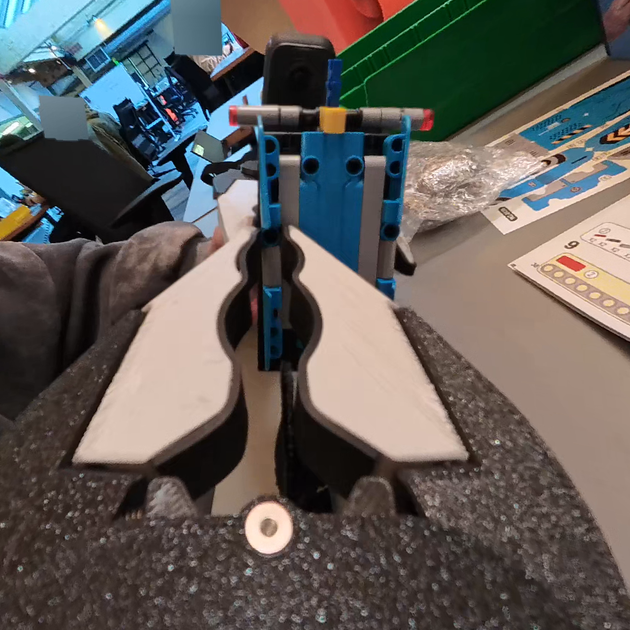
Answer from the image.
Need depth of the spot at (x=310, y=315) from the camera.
99 mm.
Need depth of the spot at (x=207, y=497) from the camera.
253 mm.
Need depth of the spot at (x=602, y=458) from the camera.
181 mm.
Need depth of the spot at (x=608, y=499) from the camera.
172 mm.
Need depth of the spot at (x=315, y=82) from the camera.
249 mm.
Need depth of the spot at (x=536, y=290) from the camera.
248 mm.
